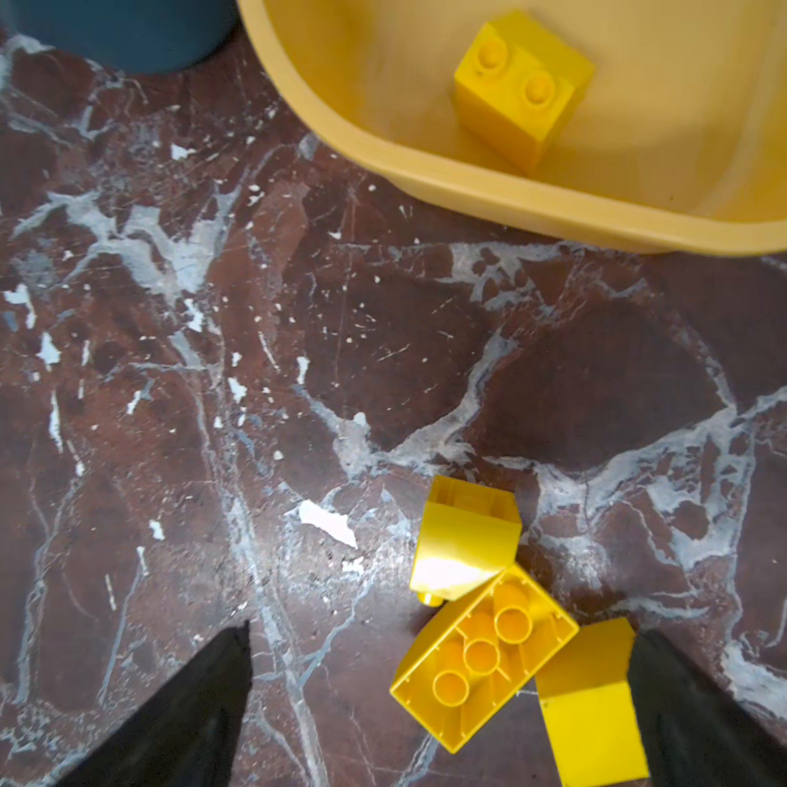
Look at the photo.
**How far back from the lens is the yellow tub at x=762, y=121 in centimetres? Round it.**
14

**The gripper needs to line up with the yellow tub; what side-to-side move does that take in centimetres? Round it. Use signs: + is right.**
11

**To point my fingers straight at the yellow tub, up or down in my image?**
up

